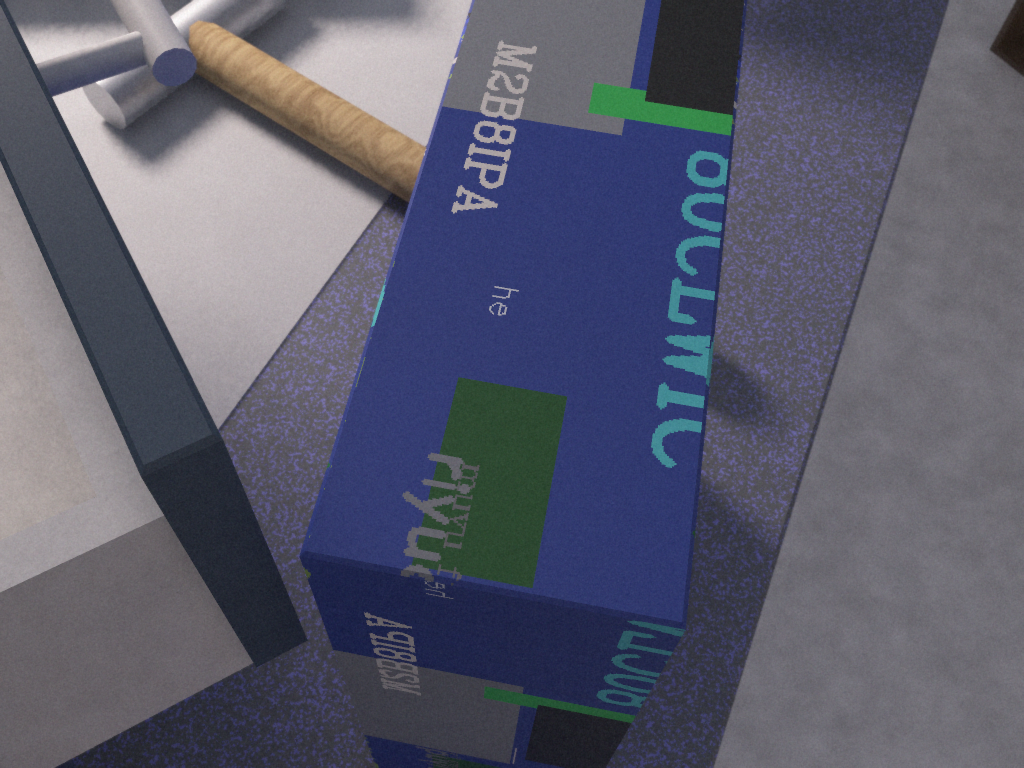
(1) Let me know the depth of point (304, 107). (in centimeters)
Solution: 46.1 cm
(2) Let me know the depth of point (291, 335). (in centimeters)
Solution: 42.6 cm
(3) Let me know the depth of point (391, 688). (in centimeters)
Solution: 22.0 cm
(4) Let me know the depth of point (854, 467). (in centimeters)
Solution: 147.5 cm
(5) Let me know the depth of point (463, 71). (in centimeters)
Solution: 21.7 cm
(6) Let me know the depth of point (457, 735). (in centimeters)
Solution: 24.6 cm
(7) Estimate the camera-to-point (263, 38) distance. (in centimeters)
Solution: 51.7 cm
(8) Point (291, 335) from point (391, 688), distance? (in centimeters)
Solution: 23.3 cm
